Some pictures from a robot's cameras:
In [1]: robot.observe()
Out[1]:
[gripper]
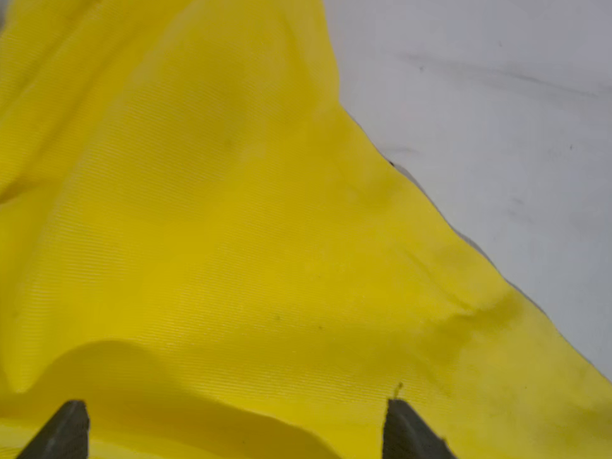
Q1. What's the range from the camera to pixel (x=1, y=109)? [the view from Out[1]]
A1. Approx. 15.8 centimeters

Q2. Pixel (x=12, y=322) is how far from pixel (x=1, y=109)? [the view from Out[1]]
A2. Approx. 8.7 centimeters

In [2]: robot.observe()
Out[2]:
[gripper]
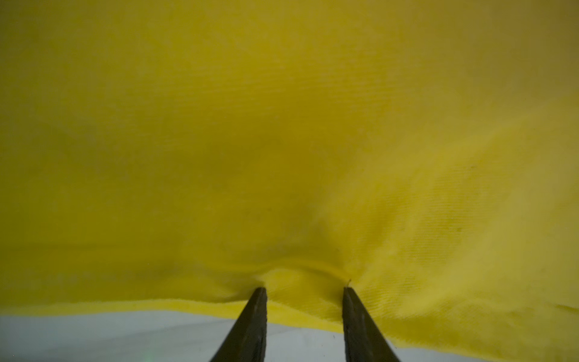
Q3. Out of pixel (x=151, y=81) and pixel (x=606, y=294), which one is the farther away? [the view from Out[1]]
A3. Pixel (x=606, y=294)

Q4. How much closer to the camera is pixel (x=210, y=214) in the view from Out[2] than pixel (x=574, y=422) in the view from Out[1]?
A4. 21.3 centimeters

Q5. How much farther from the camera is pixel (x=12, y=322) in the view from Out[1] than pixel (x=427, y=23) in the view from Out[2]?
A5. 10.1 centimeters

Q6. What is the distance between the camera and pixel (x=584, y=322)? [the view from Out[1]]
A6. Approx. 30.1 centimeters

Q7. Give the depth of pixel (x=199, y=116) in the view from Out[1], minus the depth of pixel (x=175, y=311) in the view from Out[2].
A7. 8.0 centimeters

